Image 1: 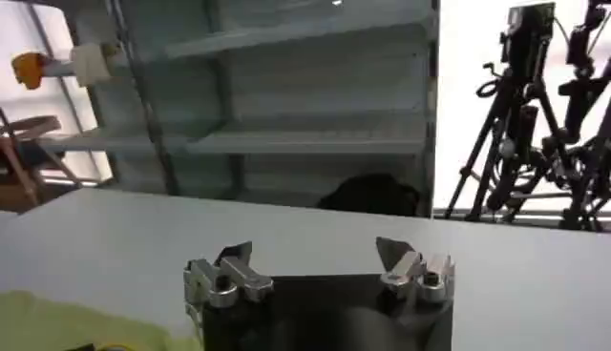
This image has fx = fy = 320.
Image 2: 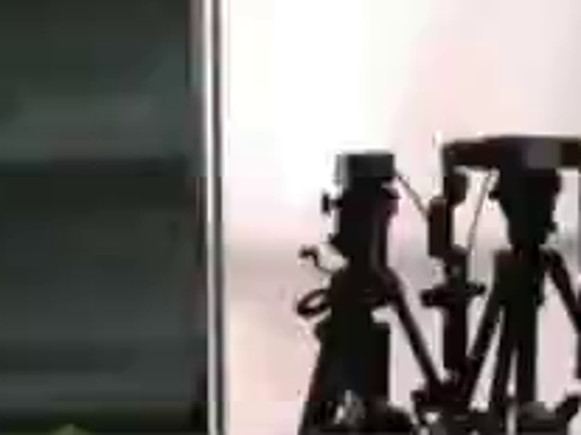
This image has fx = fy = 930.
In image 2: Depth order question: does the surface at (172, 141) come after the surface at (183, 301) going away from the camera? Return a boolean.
False
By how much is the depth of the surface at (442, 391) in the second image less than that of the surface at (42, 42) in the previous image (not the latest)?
0.75 metres
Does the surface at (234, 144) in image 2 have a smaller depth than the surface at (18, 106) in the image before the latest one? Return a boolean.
True
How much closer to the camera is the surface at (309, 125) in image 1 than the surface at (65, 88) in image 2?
0.42 metres
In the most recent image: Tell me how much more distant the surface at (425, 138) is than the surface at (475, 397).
Around 0.41 metres
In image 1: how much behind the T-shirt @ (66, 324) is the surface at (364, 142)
Around 0.64 metres
